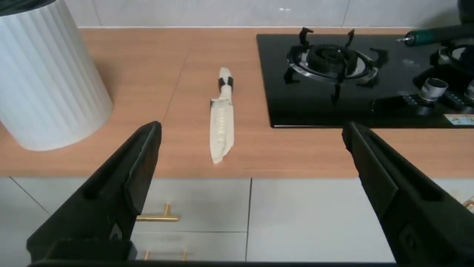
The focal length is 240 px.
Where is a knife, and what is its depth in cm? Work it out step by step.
Location: (221, 127)
Edges: (210, 115), (233, 115)
Size in the image = 233 − 210 = 23 px
Physical size ≈ 4.1 cm
Distance = focal length × physical size / size in the image = 240 × 4.1 / 23 = 42.8 cm
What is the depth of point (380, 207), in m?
0.093
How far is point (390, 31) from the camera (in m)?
0.788
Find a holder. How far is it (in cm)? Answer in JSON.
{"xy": [48, 74], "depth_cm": 33.3}
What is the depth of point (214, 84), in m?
0.531
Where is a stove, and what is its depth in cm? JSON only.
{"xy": [355, 104], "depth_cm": 49.0}
